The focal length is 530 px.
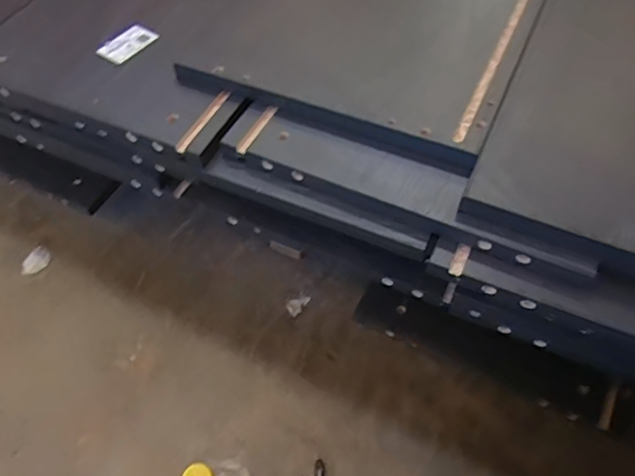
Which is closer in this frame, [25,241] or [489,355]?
[489,355]

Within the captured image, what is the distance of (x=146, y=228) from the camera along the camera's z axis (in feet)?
2.92

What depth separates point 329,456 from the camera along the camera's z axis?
699 millimetres

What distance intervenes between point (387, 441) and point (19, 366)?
1.758ft

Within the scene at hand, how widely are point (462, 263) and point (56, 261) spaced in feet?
2.29

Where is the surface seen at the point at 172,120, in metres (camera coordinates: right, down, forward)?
(-0.146, -0.118, 0.529)

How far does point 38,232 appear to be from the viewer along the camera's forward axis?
0.91m

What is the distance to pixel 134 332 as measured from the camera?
2.636ft

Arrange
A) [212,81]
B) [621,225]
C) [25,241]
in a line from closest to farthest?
[621,225], [212,81], [25,241]

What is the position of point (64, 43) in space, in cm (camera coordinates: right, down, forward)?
(-29.5, -22.7, 60.7)

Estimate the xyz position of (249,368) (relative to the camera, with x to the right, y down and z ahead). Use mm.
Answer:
(-99, 191, 774)

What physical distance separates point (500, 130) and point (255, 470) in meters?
0.51

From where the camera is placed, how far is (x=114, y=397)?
2.449 feet

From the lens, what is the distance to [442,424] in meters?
0.73

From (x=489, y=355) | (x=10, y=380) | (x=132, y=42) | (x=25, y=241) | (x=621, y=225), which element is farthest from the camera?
(x=25, y=241)

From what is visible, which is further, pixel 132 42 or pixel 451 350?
pixel 451 350

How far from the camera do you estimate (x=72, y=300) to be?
828 millimetres

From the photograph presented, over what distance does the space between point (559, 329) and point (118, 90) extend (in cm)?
48.6

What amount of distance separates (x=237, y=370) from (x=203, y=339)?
78mm

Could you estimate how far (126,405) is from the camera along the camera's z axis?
74.1cm

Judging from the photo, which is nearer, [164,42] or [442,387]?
[164,42]

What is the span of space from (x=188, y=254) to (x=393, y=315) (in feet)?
1.20

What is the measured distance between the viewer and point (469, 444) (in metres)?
0.72
